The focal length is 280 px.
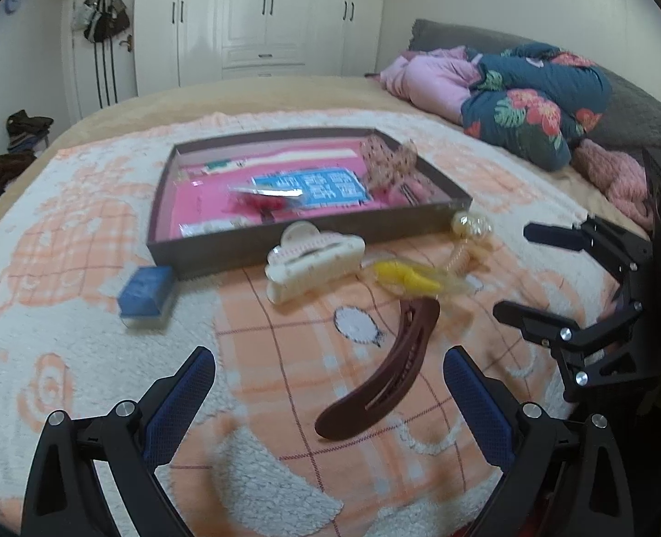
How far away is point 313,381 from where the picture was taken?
0.148 meters

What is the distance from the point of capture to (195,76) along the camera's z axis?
188.0 cm

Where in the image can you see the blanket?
[75, 330]

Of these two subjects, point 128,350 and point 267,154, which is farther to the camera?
point 267,154

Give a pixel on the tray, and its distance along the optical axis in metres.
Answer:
(282, 192), 0.260 metres

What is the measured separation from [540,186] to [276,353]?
1.949 feet

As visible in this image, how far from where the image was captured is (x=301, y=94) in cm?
84.1

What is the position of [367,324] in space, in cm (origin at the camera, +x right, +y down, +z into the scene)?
(2.4, 3.6, 18.1)

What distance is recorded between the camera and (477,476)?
110mm

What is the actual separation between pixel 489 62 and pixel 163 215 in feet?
3.135

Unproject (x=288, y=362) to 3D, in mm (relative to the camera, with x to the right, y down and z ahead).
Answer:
(-24, 54, 155)

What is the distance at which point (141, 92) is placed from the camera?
67.34 inches

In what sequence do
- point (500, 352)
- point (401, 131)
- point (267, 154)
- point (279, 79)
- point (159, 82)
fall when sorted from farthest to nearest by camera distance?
point (159, 82)
point (279, 79)
point (401, 131)
point (267, 154)
point (500, 352)

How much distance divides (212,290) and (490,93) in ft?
2.953

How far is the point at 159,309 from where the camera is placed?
0.495 feet

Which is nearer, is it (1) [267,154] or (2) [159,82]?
(1) [267,154]

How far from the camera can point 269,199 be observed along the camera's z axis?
26.2cm

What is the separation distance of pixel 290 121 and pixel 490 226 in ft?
1.390

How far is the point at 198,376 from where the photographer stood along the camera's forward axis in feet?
0.296
